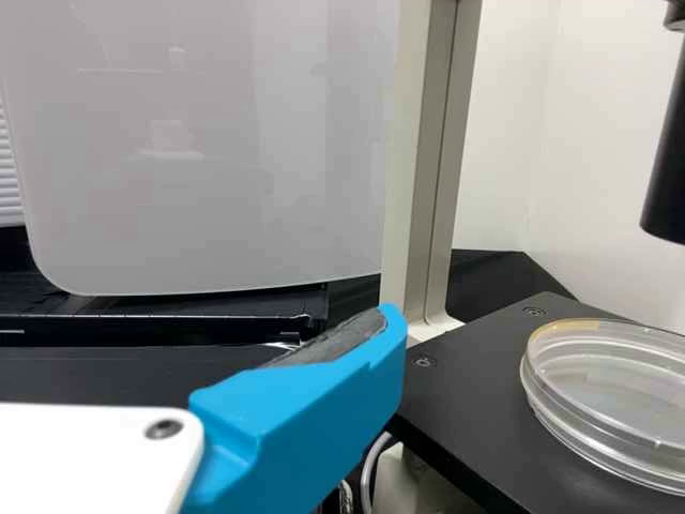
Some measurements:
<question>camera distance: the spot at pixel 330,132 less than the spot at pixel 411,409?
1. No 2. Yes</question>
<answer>1.</answer>
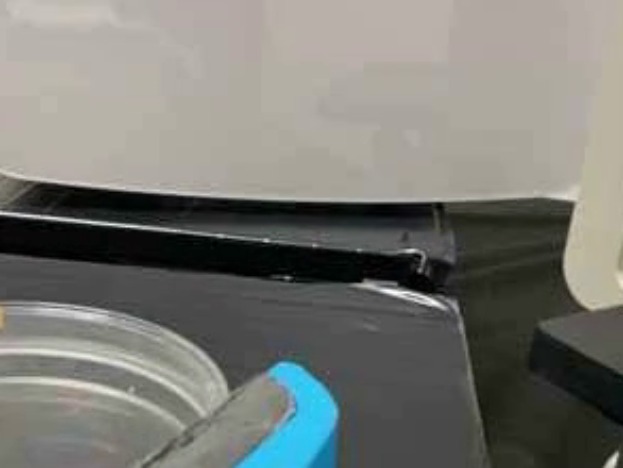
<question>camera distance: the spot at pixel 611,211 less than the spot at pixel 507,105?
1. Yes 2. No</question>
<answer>1.</answer>
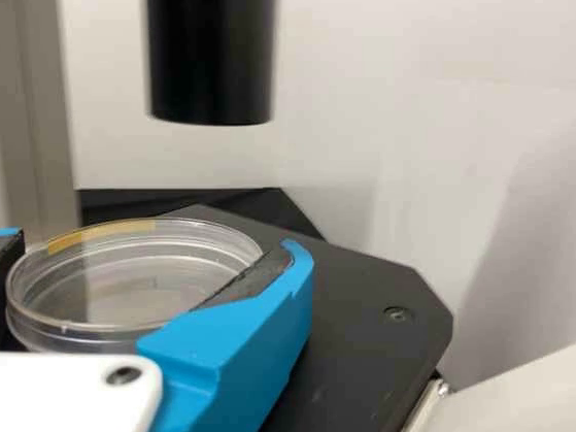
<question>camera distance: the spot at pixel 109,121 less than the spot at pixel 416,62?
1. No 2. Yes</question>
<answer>1.</answer>
